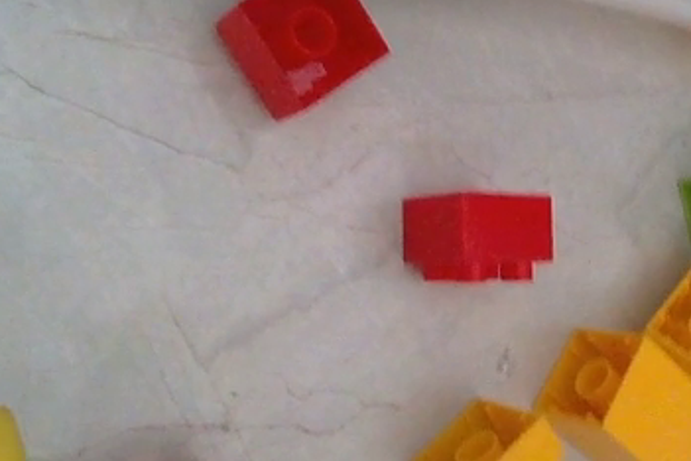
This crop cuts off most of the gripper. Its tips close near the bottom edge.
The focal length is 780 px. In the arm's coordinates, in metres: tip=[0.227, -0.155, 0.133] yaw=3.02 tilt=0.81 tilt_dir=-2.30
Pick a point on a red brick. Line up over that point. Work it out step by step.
Red brick: at (477, 235)
Going straight down, the gripper lands at: (153, 370)
Offset right in the picture: about 0.075 m
Offset up in the picture: about 0.033 m
Picture right, in the arm's axes = (cos(yaw), sin(yaw)) = (cos(3.02), sin(3.02)) = (-0.993, 0.121)
Picture up, in the arm's axes = (-sin(yaw), cos(yaw)) = (-0.121, -0.993)
Move = offset right * picture right + offset up * picture up = 0.075 * (-0.993, 0.121) + 0.033 * (-0.121, -0.993) = (-0.078, -0.024) m
Goal = tip + move = (0.227, -0.155) + (-0.078, -0.024) = (0.149, -0.179) m
Distance to move = sqrt((-0.078)^2 + (-0.024)^2) = 0.082 m
Lined up before moving (within 0.02 m)? 0.082 >= 0.02, so no
